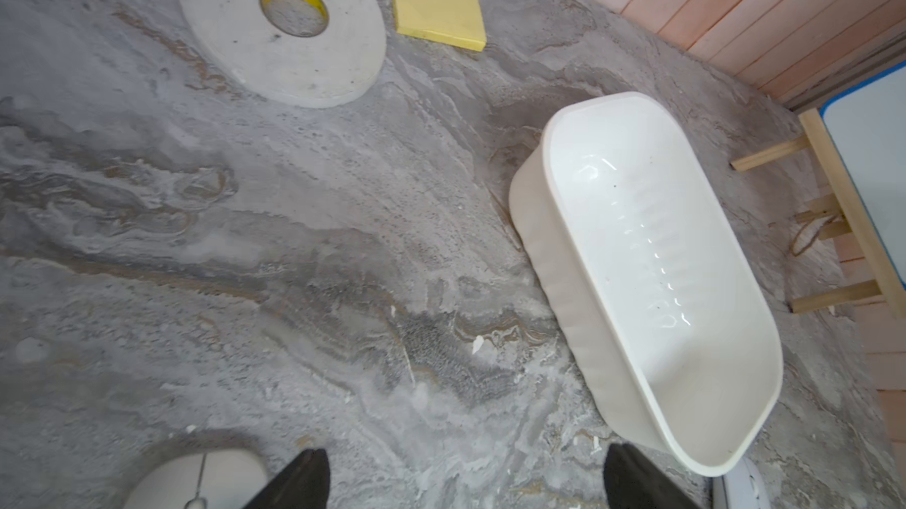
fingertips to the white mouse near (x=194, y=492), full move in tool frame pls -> You'd move 11.5cm to the left, 5.6cm down and 2.5cm forward.
